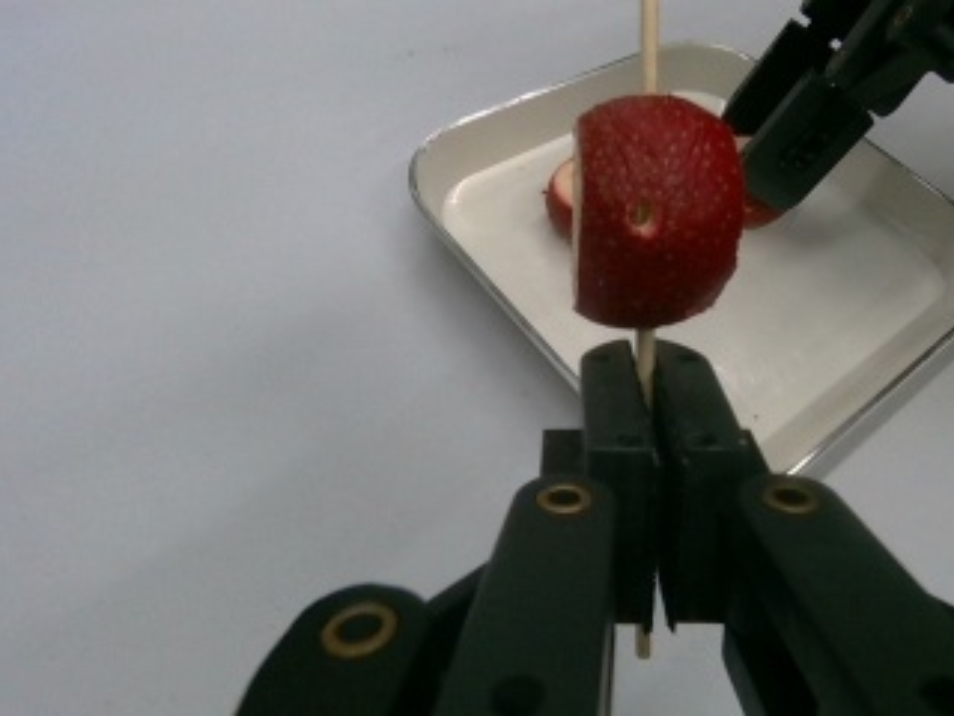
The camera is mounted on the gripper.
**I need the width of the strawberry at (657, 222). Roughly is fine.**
The physical width of the strawberry at (657, 222) comes out to 22mm.

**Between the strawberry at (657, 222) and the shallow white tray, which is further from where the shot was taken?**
Of the pair the shallow white tray and the strawberry at (657, 222), the one farther out is the shallow white tray.

